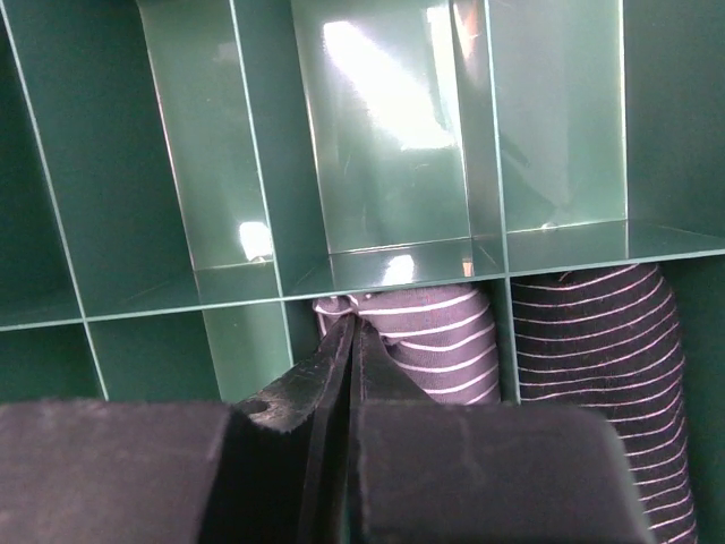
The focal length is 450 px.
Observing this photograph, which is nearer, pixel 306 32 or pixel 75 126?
pixel 75 126

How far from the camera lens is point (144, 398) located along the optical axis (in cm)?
14.9

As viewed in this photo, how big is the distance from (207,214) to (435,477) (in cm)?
17.6

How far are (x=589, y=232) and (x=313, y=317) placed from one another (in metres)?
0.099

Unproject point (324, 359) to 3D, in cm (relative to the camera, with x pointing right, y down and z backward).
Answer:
(-1.1, 2.1, -10.2)

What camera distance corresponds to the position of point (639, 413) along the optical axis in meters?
0.126

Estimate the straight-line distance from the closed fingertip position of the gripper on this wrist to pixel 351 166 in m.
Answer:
0.066

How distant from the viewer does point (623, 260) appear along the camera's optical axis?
0.109 metres

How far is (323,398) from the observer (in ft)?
0.268

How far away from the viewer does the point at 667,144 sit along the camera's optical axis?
136mm

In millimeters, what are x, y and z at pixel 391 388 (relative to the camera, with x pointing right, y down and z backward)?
(4, 23, -85)

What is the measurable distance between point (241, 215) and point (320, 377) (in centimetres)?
11.3

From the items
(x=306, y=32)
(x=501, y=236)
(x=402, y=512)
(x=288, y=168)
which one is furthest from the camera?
(x=306, y=32)

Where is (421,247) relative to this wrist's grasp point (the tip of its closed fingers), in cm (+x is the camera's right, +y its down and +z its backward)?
(2.5, -2.7, -2.4)

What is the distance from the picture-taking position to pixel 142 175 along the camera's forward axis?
16.1 centimetres

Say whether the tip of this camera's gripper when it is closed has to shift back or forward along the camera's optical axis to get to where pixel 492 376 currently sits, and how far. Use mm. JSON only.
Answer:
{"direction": "back", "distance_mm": 23}

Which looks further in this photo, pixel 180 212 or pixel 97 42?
pixel 180 212

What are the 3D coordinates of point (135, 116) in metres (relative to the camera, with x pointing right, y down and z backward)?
(-0.086, -0.056, -0.161)

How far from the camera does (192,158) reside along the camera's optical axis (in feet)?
0.598

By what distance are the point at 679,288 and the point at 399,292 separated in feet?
0.280

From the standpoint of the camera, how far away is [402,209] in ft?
0.585

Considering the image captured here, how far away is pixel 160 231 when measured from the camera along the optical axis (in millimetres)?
169

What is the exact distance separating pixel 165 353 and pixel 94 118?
83 millimetres

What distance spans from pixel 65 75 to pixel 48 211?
0.267ft

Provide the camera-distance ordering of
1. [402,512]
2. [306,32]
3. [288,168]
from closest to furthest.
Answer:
1. [402,512]
2. [288,168]
3. [306,32]

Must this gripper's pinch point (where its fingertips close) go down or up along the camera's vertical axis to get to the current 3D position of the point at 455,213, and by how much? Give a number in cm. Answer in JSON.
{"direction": "up", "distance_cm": 4.1}

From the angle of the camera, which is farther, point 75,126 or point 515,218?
point 515,218
